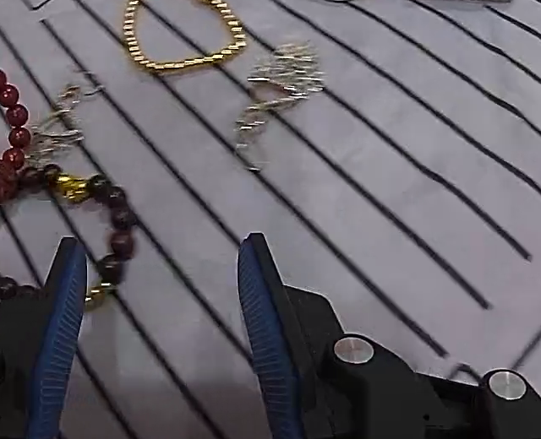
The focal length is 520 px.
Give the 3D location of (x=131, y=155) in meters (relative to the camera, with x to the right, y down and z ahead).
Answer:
(-0.046, -0.021, 0.169)

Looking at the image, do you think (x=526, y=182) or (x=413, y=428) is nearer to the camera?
(x=413, y=428)

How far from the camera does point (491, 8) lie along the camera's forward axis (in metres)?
0.18

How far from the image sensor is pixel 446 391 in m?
0.09

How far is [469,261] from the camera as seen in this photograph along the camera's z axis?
0.460 feet

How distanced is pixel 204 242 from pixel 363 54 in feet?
0.28

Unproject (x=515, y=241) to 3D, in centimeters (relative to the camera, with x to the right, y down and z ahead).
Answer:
(7.1, 0.9, 14.0)

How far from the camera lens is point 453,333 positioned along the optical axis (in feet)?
0.43

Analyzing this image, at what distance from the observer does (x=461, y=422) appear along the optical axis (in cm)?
8.0

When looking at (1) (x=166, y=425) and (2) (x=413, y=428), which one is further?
(1) (x=166, y=425)

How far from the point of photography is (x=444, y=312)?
13.5 centimetres

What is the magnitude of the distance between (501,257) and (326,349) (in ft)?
0.25

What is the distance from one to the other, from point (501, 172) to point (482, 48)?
5.0 centimetres

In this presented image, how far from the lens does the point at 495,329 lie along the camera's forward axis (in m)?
0.13

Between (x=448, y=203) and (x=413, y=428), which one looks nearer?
(x=413, y=428)

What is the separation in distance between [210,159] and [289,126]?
27 mm

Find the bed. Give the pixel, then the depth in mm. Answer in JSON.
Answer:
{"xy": [498, 233], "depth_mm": 142}

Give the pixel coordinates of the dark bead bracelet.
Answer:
(109, 224)

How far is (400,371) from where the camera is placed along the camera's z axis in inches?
3.22
